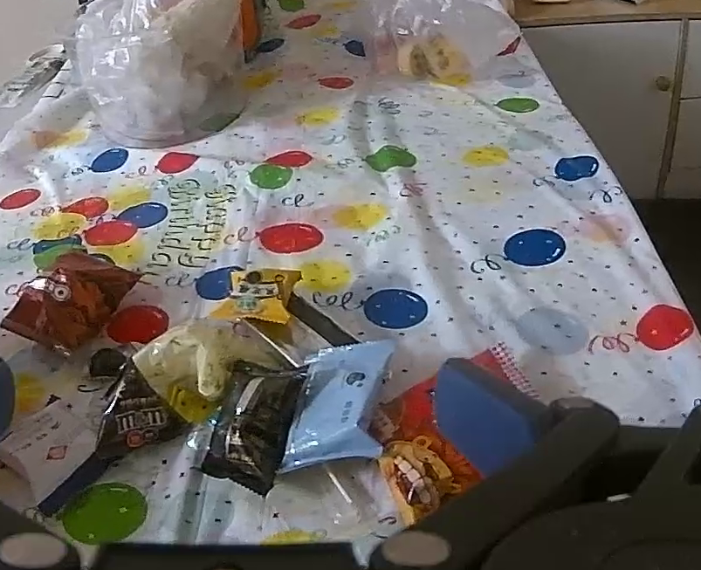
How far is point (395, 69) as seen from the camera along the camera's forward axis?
30.05 inches

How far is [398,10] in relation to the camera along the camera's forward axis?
2.283ft

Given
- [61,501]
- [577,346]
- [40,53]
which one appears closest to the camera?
[61,501]

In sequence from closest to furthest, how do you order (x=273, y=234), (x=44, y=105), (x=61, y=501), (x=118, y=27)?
(x=61, y=501) → (x=273, y=234) → (x=118, y=27) → (x=44, y=105)

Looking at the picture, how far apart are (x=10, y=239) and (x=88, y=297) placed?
0.196 meters

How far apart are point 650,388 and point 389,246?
23.4 centimetres

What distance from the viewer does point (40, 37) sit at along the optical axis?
1.073 m

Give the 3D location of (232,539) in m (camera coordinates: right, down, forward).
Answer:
(-0.060, 0.144, 0.341)

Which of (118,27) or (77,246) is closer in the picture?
(77,246)

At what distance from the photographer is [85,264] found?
1.518 feet

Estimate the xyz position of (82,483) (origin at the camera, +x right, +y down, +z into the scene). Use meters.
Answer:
(-0.159, 0.126, 0.364)

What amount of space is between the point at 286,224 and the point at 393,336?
6.29 inches

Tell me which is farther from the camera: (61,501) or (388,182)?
(388,182)

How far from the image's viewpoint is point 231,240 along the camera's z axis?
0.547 meters

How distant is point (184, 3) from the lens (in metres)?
0.624

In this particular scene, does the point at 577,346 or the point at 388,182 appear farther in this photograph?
the point at 388,182

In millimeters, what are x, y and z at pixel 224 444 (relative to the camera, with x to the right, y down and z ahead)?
(-69, 92, 359)

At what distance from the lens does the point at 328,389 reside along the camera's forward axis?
1.241 ft

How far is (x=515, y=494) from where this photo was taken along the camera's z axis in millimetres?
72

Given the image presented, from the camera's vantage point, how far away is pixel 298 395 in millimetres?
377

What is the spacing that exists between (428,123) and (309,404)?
39.5 centimetres

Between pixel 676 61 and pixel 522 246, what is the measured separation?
2.008 feet

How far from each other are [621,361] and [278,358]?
0.231 metres
